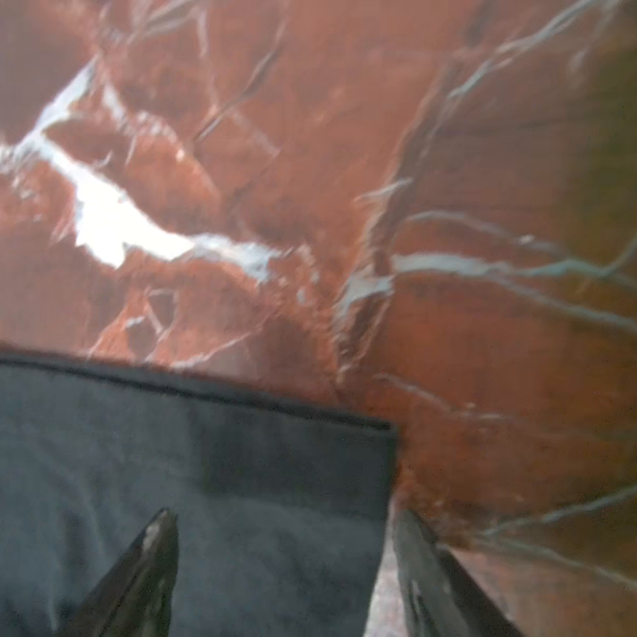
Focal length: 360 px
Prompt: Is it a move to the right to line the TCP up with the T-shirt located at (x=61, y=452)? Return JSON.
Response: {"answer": false}

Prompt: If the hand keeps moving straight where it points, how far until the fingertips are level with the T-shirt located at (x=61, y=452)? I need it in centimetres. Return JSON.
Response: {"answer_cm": 2.8}

